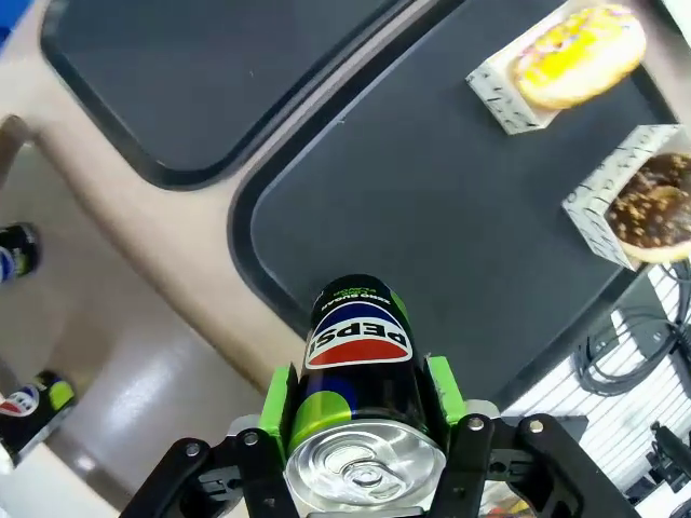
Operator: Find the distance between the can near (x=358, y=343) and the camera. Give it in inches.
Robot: 5.3 in, roughly.
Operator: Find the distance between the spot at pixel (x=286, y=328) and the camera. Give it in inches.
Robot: 11.4 in, roughly.
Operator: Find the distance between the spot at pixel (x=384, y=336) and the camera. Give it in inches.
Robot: 5.5 in, roughly.
